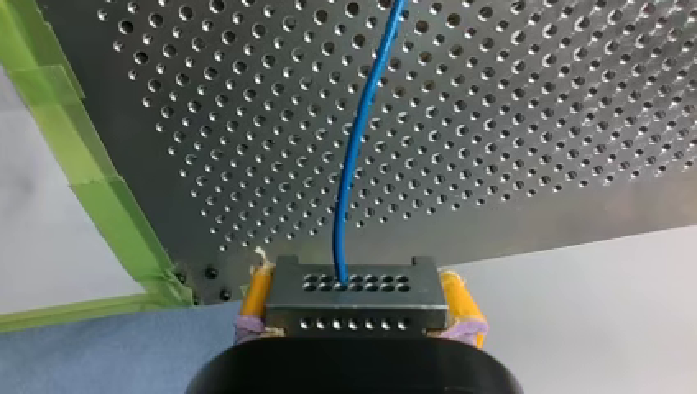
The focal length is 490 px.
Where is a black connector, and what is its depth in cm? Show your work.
Position in the image: (355, 306)
Edges: (267, 296), (444, 298)
Size in pixels = √((444 - 267)² + (298 - 296)²) = 177 px
Real size ≈ 4.0 cm
Distance from the camera = focal length × real size / size in pixels = 490 × 4.0 / 177 = 11.1 cm
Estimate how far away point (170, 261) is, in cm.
43.8
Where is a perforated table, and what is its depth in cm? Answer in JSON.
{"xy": [510, 123], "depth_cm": 35.8}
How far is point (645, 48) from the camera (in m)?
0.325
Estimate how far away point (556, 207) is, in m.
0.408
